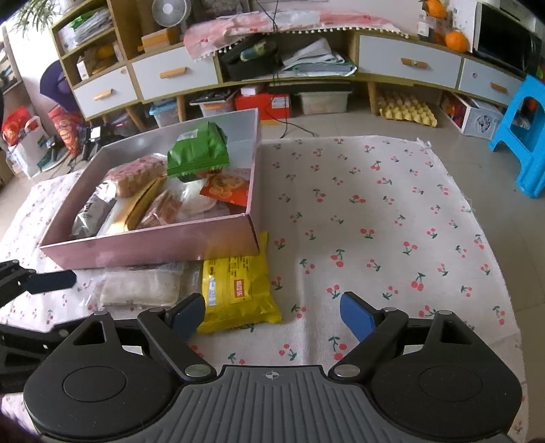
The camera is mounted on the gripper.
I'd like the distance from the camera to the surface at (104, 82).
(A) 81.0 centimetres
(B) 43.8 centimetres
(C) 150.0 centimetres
A
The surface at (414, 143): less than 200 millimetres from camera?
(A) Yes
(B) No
B
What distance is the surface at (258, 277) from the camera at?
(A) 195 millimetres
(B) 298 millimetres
A
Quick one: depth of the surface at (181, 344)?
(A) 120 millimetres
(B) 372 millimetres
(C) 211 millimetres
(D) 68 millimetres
D
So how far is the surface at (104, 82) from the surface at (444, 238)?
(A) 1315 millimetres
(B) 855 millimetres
A
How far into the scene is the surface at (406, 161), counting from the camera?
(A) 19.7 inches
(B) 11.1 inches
B
